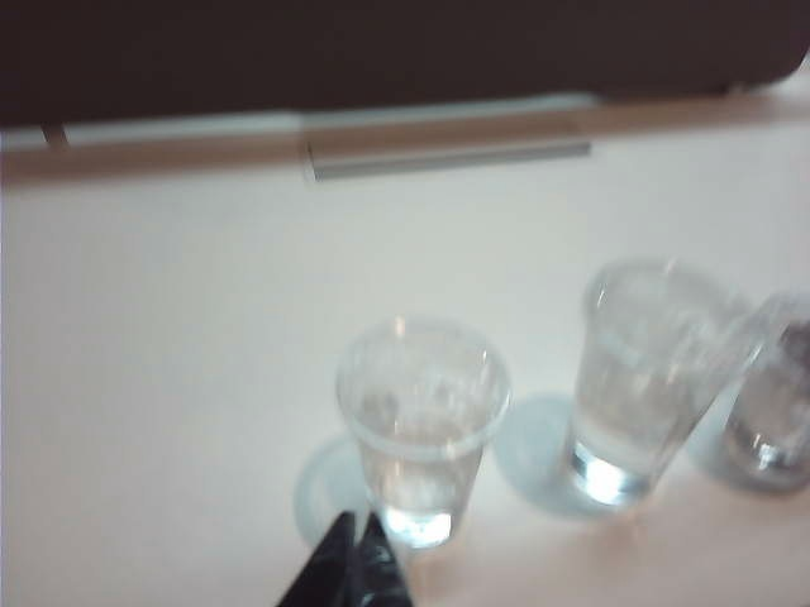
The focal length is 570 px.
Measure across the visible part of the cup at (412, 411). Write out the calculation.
Real span ≈ 12.1 cm
Endpoints: (374, 505), (449, 323)
Span in the image = √((449 − 374)² + (505 − 323)²) = 197 px
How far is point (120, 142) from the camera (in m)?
0.76
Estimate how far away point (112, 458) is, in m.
0.42
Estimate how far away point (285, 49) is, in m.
0.73
